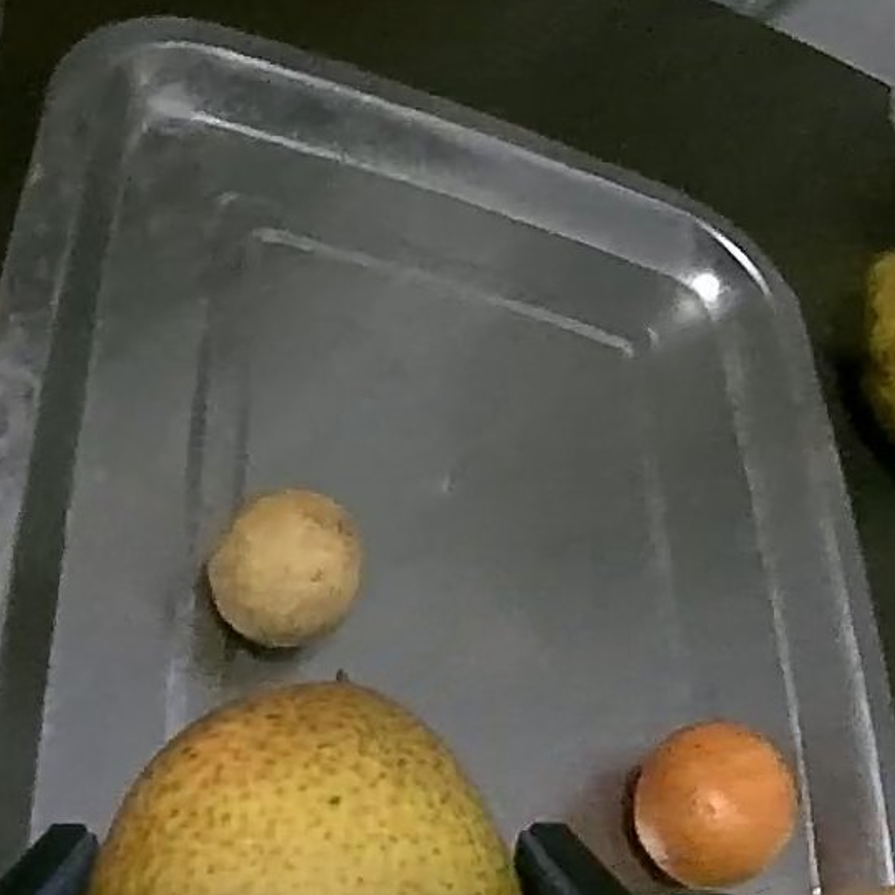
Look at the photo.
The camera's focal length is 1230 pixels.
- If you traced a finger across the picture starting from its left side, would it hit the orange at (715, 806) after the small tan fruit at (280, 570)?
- yes
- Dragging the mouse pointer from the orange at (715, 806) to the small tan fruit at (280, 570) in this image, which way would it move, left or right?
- left
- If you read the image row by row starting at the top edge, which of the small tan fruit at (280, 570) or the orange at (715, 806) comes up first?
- the small tan fruit
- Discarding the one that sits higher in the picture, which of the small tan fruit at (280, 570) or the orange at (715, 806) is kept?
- the orange
